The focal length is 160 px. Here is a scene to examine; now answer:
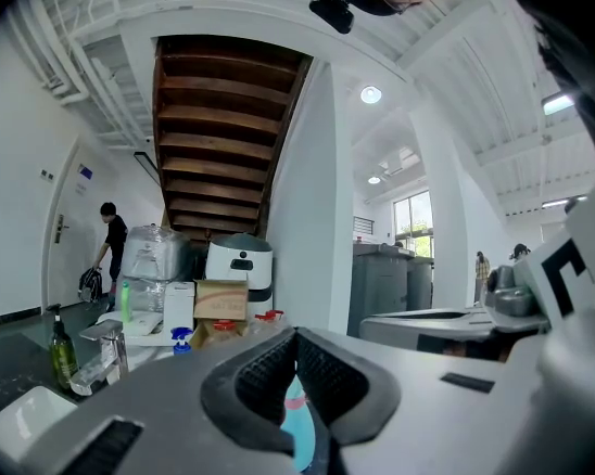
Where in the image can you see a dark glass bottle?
[61, 351]

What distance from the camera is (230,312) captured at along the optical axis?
0.843 meters

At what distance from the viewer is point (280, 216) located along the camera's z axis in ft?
5.393

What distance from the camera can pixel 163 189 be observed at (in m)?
1.540

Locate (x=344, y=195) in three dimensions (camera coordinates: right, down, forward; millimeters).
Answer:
(206, -185, 695)

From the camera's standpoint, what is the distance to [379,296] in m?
0.835

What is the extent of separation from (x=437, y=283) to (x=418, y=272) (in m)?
0.325

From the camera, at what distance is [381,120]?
4135 millimetres

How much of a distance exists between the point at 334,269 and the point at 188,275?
131.3cm

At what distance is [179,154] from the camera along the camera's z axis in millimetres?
1434

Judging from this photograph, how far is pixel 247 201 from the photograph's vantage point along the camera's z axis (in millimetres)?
1911

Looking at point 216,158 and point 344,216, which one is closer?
point 344,216

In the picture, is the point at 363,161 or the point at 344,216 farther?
the point at 363,161

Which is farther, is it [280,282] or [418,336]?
[280,282]

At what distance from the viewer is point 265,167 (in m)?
1.752

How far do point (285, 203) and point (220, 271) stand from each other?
84.5cm

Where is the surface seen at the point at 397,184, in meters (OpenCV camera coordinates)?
(4.239, -2.284, 6.212)

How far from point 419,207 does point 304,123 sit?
6.699 metres
